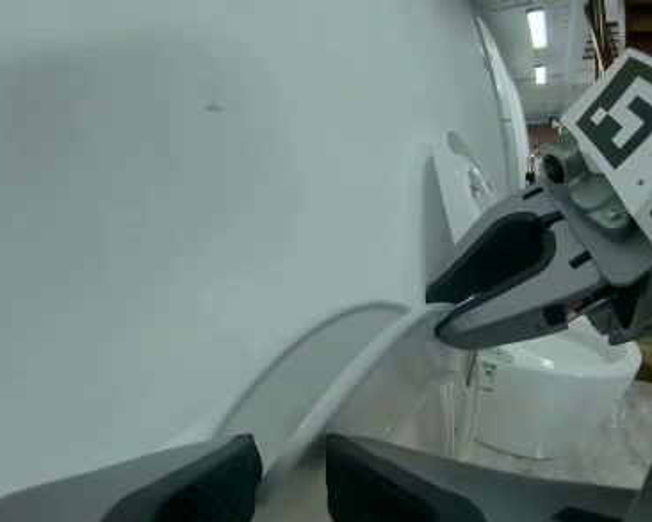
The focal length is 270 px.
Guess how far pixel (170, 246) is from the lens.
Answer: 29 centimetres.
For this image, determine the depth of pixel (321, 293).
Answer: 48 centimetres.
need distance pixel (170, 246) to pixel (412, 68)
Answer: 94 centimetres.
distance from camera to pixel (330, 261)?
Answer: 50 centimetres.
